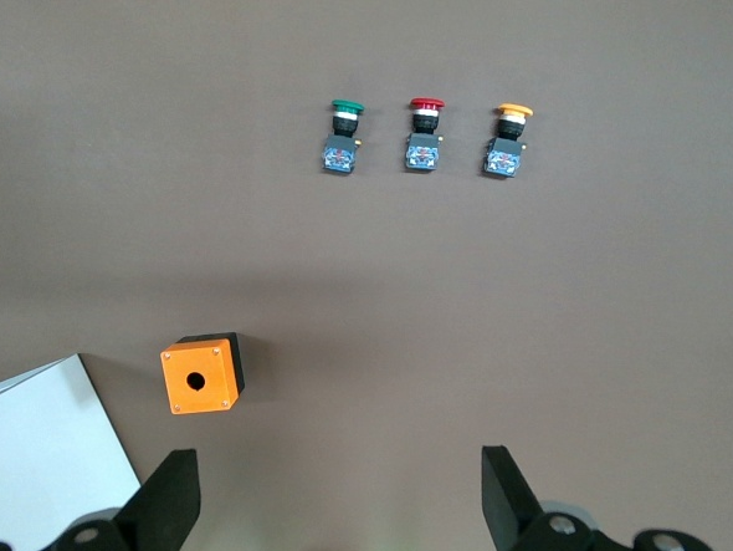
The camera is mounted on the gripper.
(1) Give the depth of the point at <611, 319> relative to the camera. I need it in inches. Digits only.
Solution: 23.5
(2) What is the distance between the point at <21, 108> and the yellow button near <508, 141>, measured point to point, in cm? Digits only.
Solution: 57.9
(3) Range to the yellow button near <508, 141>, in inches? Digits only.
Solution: 21.3
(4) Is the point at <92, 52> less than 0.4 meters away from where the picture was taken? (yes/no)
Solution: no
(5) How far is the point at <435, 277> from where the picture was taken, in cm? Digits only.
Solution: 59.6
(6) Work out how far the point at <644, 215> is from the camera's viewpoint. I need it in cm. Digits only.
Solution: 57.5
